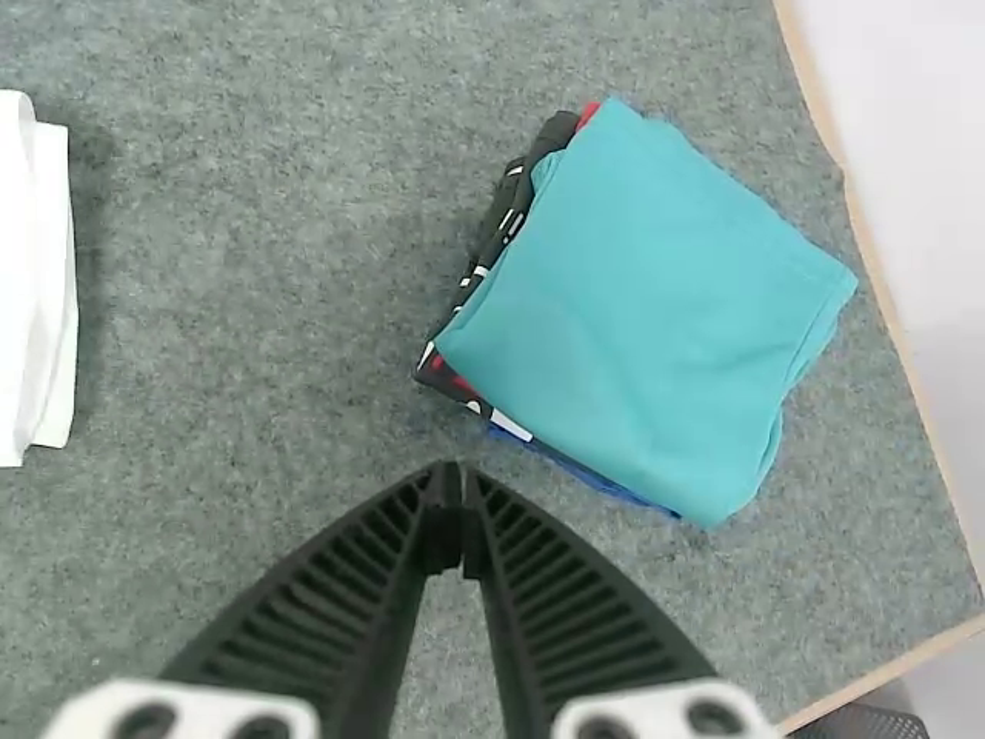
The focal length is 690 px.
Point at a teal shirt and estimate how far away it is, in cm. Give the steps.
Pixel: (656, 307)
Opposite edges: (477, 229), (795, 384)
Apparent span = sqrt((795 - 477)^2 + (384 - 229)^2) = 354 px
Actual span ≈ 16.8 cm
Distance = focal length * actual span / apparent span = 690 * 16.8 / 354 = 32.7 cm
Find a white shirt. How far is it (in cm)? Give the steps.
Pixel: (36, 276)
Opposite edges: (39, 122), (39, 445)
Apparent span = 445 - 122 = 323 px
Actual span ≈ 13.2 cm
Distance = focal length * actual span / apparent span = 690 * 13.2 / 323 = 28.2 cm
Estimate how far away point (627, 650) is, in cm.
8.8
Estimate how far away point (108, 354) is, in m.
0.288
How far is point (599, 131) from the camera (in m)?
0.324
